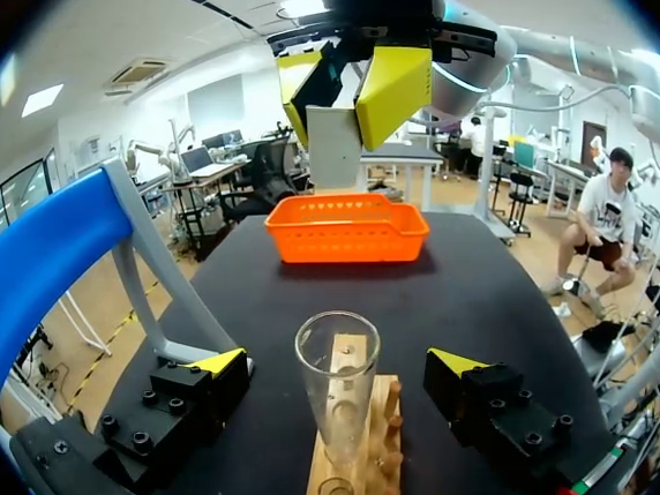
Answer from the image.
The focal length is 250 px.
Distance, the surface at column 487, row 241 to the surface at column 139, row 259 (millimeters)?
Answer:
3198 millimeters
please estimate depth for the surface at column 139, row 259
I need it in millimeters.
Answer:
2275 millimeters
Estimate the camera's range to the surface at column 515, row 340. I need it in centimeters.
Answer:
25.3 centimeters
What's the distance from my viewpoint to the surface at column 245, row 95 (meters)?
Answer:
4.540 meters
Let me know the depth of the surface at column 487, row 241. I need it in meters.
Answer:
0.493 meters
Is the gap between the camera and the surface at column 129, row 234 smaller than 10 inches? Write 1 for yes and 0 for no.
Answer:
1
